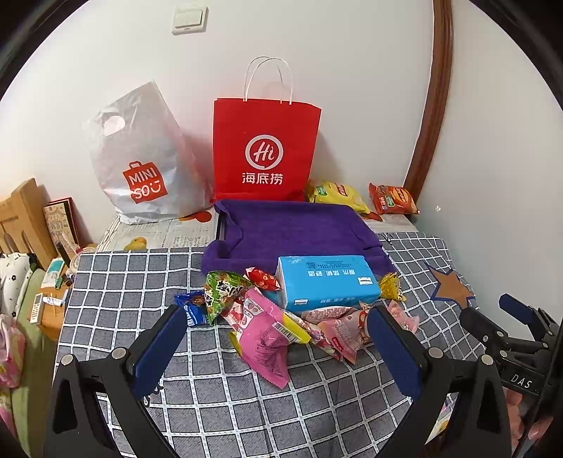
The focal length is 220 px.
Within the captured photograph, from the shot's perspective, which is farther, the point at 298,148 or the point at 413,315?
the point at 298,148

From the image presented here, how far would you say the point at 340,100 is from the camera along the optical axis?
0.509 m

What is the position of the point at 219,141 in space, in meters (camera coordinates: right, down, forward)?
(-0.126, -0.224, 0.418)

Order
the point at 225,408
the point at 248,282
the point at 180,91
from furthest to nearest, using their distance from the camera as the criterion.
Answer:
1. the point at 180,91
2. the point at 248,282
3. the point at 225,408

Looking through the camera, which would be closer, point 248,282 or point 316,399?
point 316,399

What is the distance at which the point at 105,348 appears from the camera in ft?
0.717

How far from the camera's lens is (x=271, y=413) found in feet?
0.675

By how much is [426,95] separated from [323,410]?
3.076ft

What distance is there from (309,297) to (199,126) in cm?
50.7

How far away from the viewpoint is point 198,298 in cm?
32.2

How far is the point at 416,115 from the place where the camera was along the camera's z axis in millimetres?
553

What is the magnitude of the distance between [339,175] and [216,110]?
448mm

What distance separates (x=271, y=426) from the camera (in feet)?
0.633

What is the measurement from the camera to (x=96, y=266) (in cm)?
31.4

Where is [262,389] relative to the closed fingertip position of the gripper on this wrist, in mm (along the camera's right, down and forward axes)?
(-19, 146, 98)

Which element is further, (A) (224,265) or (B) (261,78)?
(B) (261,78)

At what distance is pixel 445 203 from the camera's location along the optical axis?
1.901 ft

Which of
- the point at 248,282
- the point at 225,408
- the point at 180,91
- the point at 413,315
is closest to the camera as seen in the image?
the point at 225,408

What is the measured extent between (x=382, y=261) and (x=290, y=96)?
478 millimetres

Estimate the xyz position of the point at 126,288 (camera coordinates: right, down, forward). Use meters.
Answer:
(-0.269, 0.078, 0.311)

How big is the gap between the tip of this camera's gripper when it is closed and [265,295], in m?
0.194

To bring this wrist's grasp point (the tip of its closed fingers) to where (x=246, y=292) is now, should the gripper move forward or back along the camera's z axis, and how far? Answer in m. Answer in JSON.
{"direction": "forward", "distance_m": 0.159}

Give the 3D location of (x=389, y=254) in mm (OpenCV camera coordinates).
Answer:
(265, 23, 465)

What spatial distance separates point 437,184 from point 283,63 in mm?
644

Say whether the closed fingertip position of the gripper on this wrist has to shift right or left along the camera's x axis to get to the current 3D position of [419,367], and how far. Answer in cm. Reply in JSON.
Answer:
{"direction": "right", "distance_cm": 5.1}

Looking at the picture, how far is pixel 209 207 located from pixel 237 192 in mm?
92

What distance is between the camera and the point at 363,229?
0.486 meters
